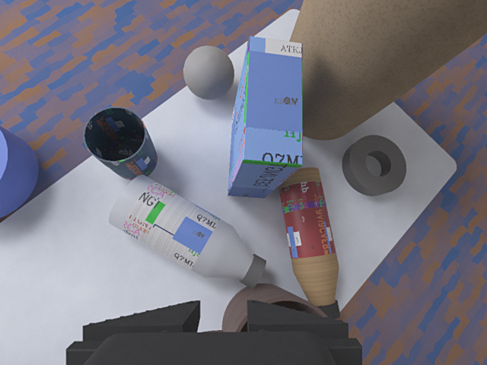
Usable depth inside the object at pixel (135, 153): 7 centimetres
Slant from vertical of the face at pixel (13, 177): 0°
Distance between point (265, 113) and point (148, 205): 13 centimetres
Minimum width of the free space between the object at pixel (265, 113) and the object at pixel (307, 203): 1 centimetre
